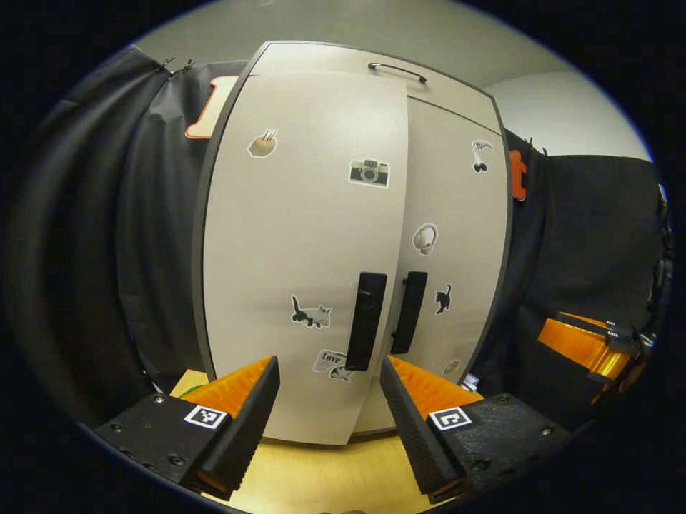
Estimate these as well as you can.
what depth is the surface at (434, 421) at
[a] 8.4 inches
[b] 2.6 inches
[c] 5.7 inches
[d] 3.8 inches
=> b
Straight-line distance, the surface at (434, 421) to the surface at (198, 117)?
[a] 153.4 inches
[b] 320.7 inches
[c] 73.3 inches
[d] 35.1 inches
=> d
The surface at (269, 215) or the surface at (191, 300): which one is nearer the camera?
[a] the surface at (269, 215)
[b] the surface at (191, 300)
=> a
camera distance: the surface at (198, 117) less than the surface at (429, 382)?
[a] Yes
[b] No
=> b
Say how far the surface at (429, 382) is from the surface at (269, 215).
[a] 1.3 inches
[b] 4.8 inches
[c] 9.2 inches
[d] 2.5 inches
=> c
